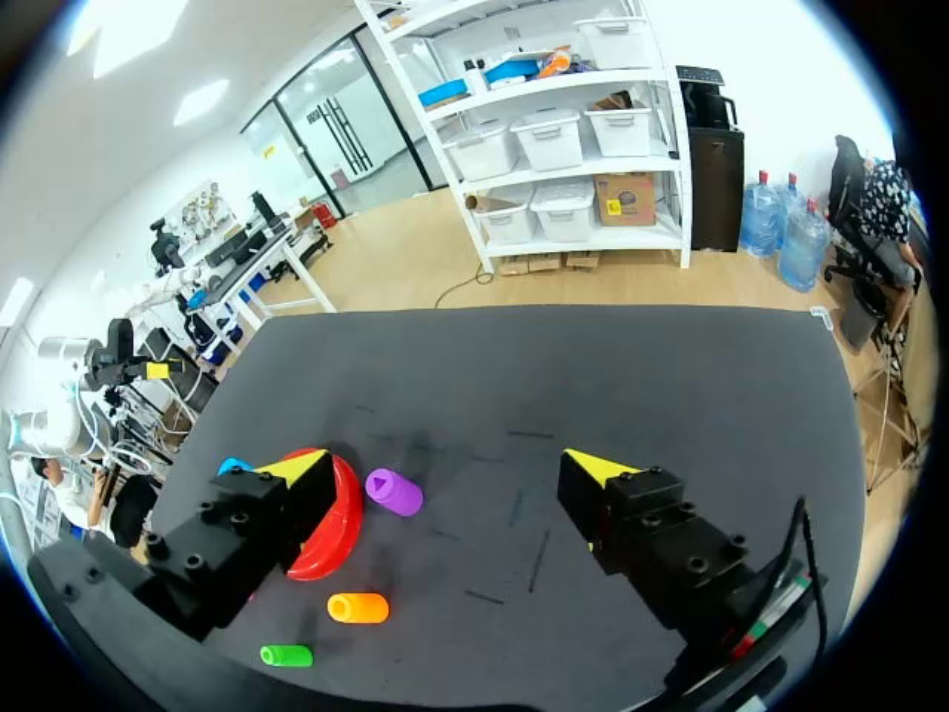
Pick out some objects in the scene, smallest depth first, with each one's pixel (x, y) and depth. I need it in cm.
- purple cup: [386, 487], 24.8 cm
- red plate: [329, 545], 25.5 cm
- white plastic storage bin: [619, 132], 92.7 cm
- white plastic storage bin: [549, 138], 102.4 cm
- white metal shelf: [593, 163], 105.6 cm
- white plastic storage bin: [484, 150], 117.6 cm
- white metal shelf: [665, 233], 120.1 cm
- cardboard box: [623, 199], 123.0 cm
- white plastic storage bin: [564, 211], 125.9 cm
- cardboard box: [589, 260], 139.2 cm
- white plastic storage bin: [516, 224], 144.3 cm
- cardboard box: [544, 261], 152.0 cm
- cardboard box: [519, 264], 159.3 cm

